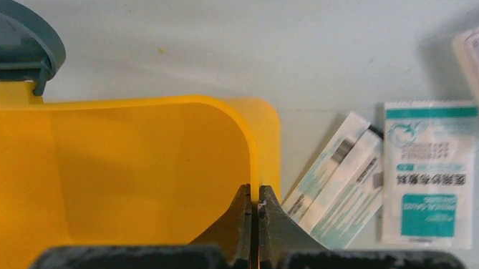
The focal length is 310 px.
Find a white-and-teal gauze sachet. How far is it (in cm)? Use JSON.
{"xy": [427, 174], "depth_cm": 21.6}
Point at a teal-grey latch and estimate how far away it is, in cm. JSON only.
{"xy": [5, 42], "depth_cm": 14.8}
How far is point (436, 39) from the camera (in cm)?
20.6
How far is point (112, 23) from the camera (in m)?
0.270
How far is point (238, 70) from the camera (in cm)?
24.5
